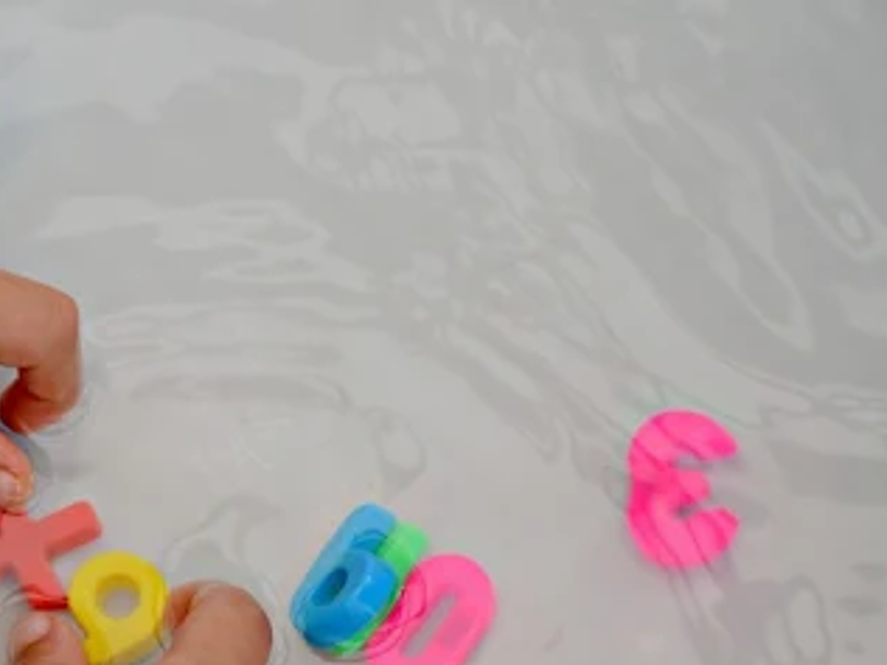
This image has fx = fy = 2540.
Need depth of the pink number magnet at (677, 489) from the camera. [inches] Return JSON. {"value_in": 22.3}
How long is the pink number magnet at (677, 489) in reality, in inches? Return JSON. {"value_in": 1.4}
